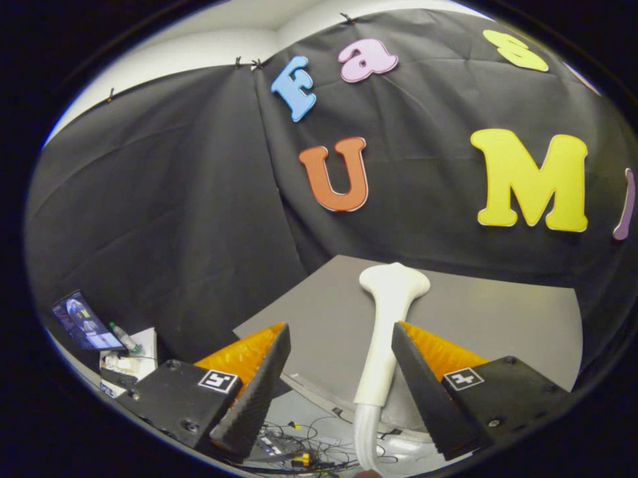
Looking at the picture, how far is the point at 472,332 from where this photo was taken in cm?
20.8

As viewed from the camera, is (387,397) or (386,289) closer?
(387,397)

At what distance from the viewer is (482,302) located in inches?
10.13

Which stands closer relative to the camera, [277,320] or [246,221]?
[277,320]

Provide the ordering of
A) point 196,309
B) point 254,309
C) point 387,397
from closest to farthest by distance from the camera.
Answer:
point 387,397 < point 196,309 < point 254,309

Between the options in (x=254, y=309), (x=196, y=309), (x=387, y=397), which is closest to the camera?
(x=387, y=397)

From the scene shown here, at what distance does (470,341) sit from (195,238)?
901 mm

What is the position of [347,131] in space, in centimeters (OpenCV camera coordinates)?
(8.4, -41.0, 61.8)

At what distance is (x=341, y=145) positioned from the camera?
2.154 ft

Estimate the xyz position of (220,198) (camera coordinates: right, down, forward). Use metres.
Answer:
(-0.399, -0.186, 0.779)

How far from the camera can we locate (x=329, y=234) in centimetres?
85.0

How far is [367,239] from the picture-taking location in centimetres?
76.6

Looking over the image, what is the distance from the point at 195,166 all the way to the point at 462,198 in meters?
0.93

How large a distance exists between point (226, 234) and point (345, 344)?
2.378ft

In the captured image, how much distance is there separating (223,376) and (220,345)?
3.431ft

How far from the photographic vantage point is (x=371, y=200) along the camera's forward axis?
68.7cm

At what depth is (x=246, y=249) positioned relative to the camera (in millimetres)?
880

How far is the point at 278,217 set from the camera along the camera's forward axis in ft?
3.08

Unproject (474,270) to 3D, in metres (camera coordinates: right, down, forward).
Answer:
(0.482, 0.113, 0.532)

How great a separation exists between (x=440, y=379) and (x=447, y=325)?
228 mm

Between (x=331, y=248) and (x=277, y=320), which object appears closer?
(x=277, y=320)

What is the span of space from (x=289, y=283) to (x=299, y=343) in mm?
764

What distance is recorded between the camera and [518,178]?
1.095 feet
